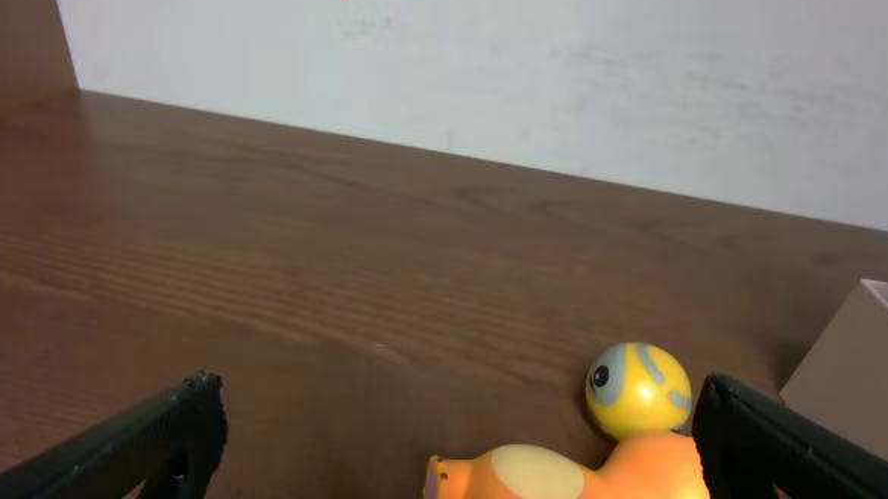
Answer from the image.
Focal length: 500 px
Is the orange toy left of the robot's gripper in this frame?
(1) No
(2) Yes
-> (1)
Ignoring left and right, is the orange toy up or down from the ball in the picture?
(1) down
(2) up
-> (1)
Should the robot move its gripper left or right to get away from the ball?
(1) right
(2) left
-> (2)
